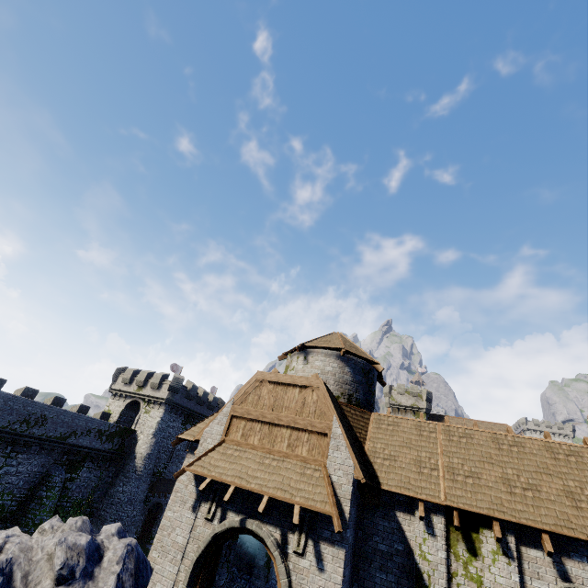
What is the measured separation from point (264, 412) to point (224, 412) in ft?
6.11

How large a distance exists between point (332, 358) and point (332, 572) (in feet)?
29.0

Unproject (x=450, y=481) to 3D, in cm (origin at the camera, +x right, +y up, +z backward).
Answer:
(597, -716, -1120)

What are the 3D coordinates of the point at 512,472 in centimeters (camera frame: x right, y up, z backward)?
(827, -678, -1115)

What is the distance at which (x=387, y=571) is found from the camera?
10.4 m

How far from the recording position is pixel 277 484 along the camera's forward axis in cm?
988

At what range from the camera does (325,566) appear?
8703mm

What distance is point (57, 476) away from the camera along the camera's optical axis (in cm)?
2662

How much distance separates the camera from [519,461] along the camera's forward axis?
11.5 metres

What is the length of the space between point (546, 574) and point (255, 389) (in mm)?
11232

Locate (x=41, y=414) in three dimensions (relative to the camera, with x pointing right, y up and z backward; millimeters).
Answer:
(-22089, -10582, -25750)

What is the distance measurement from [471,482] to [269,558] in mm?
11829

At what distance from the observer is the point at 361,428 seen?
13875 millimetres

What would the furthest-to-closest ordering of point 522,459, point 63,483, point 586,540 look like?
point 63,483
point 522,459
point 586,540

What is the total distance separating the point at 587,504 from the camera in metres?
9.83

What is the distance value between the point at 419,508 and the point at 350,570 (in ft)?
10.5

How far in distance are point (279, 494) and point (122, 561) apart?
6.55m

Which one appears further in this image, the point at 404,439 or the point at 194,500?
the point at 404,439

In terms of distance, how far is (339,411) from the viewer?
13031mm

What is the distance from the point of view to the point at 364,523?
11.4 metres

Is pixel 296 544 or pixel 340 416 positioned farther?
pixel 340 416

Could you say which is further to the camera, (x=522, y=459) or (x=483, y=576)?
(x=522, y=459)

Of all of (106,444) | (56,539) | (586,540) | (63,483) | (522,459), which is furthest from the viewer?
(106,444)
